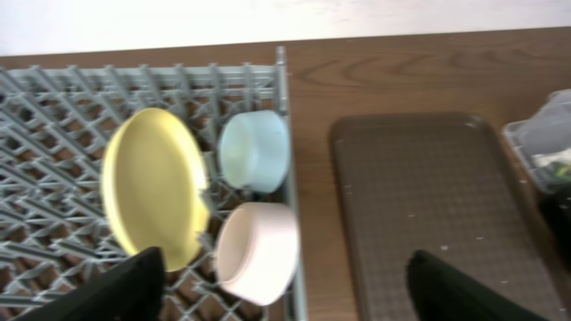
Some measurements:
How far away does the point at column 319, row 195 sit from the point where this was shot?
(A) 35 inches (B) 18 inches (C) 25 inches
(B) 18 inches
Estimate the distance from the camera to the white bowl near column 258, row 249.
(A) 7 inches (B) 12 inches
(B) 12 inches
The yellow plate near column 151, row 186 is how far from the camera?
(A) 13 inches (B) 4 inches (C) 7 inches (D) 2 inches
(A) 13 inches
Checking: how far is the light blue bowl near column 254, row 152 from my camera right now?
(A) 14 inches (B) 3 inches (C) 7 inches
(A) 14 inches
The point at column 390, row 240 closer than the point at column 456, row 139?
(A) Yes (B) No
(A) Yes
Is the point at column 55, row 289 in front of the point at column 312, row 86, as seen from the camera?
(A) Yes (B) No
(A) Yes
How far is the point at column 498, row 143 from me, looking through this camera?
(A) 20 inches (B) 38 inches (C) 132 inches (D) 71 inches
(A) 20 inches
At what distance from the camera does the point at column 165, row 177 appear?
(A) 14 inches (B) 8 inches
(A) 14 inches
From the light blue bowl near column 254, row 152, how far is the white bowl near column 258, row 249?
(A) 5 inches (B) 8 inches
(A) 5 inches
